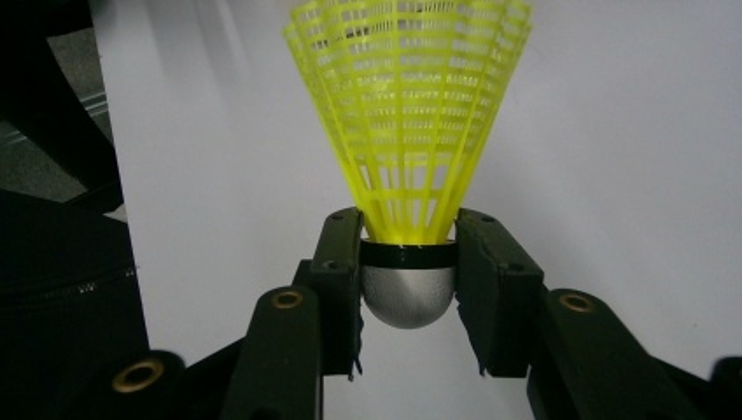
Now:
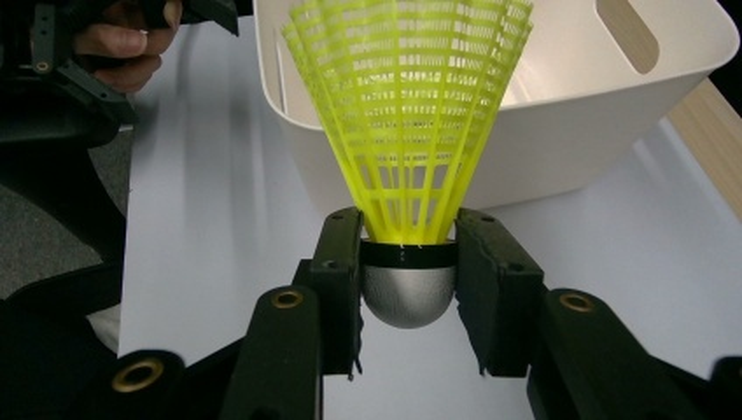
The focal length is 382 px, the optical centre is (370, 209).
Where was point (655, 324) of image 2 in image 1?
[639, 62]
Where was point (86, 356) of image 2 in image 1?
[93, 222]
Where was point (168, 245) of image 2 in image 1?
[151, 95]
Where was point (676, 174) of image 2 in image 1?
out of view
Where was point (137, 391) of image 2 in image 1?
on the gripper
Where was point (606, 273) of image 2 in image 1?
[585, 32]
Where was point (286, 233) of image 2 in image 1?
[266, 62]
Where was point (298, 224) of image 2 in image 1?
[276, 52]
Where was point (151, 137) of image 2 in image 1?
[111, 10]
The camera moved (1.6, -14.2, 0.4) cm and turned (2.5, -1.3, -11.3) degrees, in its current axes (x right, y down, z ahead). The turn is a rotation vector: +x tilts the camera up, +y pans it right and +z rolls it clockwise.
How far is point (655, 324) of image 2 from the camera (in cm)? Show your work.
Same point in image 1: (639, 62)
Lens distortion: small
With the camera's turn undone = (639, 62) rotated by (-2.5, 1.3, 11.3) degrees = (671, 135)
Disparity in y = 135 - 324 = -189 px
Pixels from centre = 135 - 209 = -74 px
Depth = (focal length * move down - pixels from centre * move ahead) / disparity = (382 * (-14.2) - (-74) * 0.4) / (-189) = (-5424.4 - (-29.6)) / (-189) = -5394.8 / (-189) = 28.5 cm
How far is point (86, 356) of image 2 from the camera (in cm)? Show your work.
Same point in image 1: (93, 222)
Lens distortion: small
With the camera's turn undone = (93, 222) rotated by (-2.5, 1.3, 11.3) degrees = (107, 185)
Disparity in y = 185 - 356 = -171 px
Pixels from centre = 185 - 209 = -24 px
Depth = (focal length * move down - pixels from centre * move ahead) / disparity = (382 * (-14.2) - (-24) * 0.4) / (-171) = (-5424.4 - (-9.6)) / (-171) = -5414.8 / (-171) = 31.7 cm
